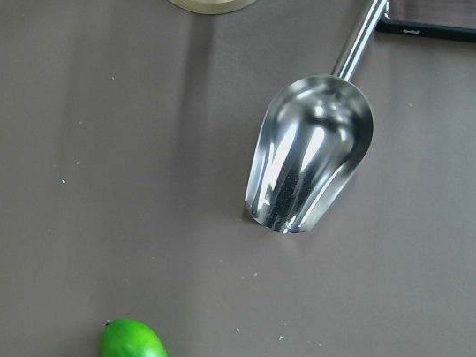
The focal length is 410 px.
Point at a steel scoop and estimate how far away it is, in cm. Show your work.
Position in the image: (318, 126)
Edge pixels: (277, 94), (373, 126)
Size in pixels = √((373 − 277)² + (126 − 94)²) = 101 px
Physical size ≈ 9.0 cm
Distance from the camera = focal length × physical size ÷ size in pixels = 410 × 9.0 ÷ 101 = 36.5 cm
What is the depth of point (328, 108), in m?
0.37
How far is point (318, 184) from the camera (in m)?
0.38
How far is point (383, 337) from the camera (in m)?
0.38
